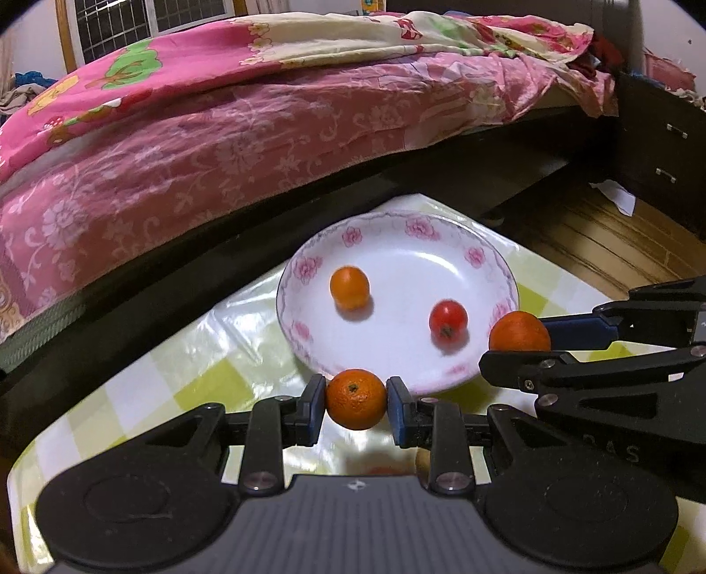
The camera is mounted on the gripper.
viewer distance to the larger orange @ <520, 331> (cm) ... 15.0
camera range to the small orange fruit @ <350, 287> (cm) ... 25.3
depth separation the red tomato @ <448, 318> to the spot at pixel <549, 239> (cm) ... 53.0
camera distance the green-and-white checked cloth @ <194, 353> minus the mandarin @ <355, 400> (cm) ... 11.4
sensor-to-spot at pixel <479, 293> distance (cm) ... 25.8
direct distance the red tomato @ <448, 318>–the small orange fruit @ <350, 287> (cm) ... 7.8
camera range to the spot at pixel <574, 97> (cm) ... 54.9
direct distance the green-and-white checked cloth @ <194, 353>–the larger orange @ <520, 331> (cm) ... 24.3
